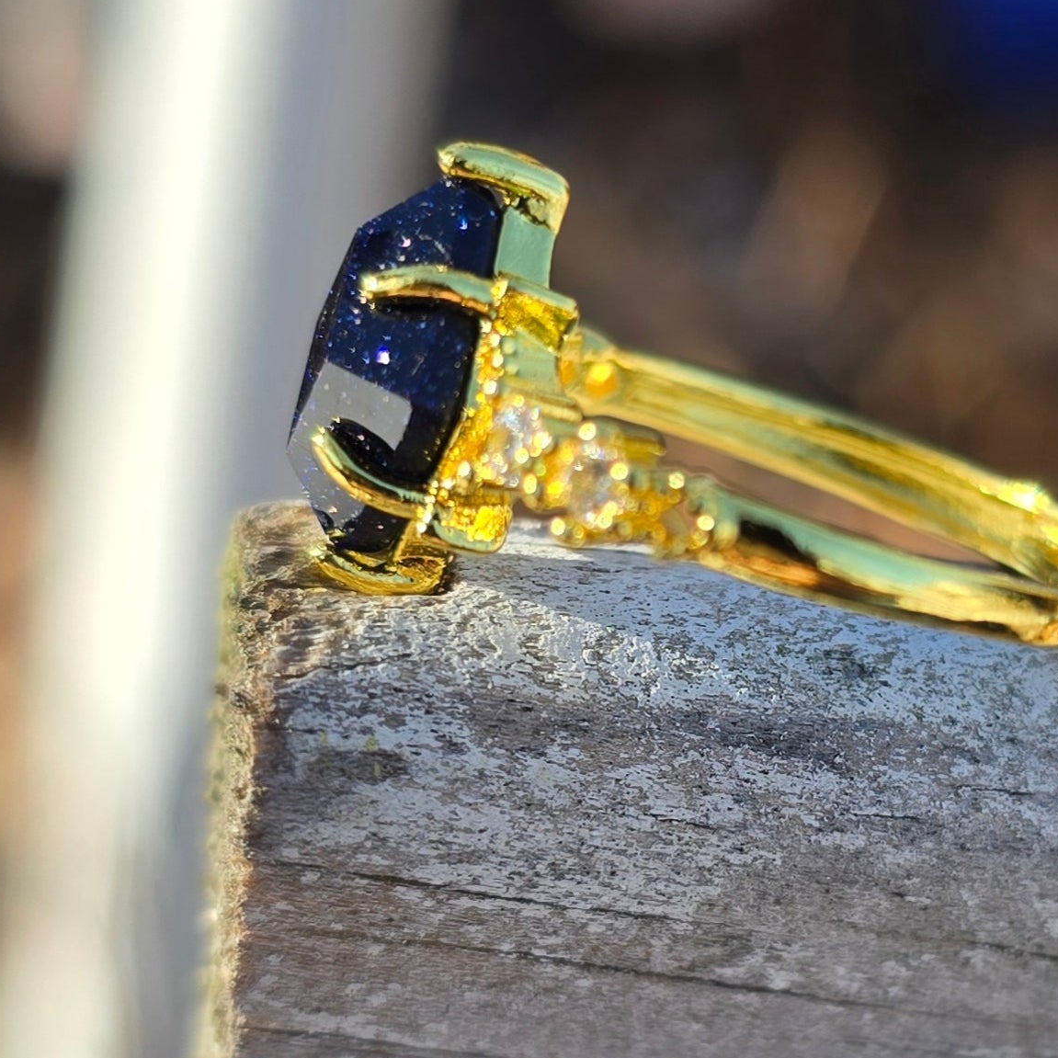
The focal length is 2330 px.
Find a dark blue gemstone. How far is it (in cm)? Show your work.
Pixel: (392, 358)
Edge pixels: (335, 540), (448, 180)
Size in the image = √((448 − 335)² + (540 − 180)²) = 377 px
Actual size ≈ 1.1 cm
Distance = focal length × actual size ÷ size in the image = 2330 × 1.1 ÷ 377 = 6.8 cm
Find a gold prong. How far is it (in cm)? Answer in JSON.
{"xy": [427, 287], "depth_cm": 6.5}
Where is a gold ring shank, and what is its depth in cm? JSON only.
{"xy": [886, 485], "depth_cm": 7.0}
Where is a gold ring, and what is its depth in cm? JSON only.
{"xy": [597, 463], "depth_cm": 6.7}
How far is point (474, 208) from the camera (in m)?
0.066
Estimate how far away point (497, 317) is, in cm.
6.6
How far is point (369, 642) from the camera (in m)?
0.054
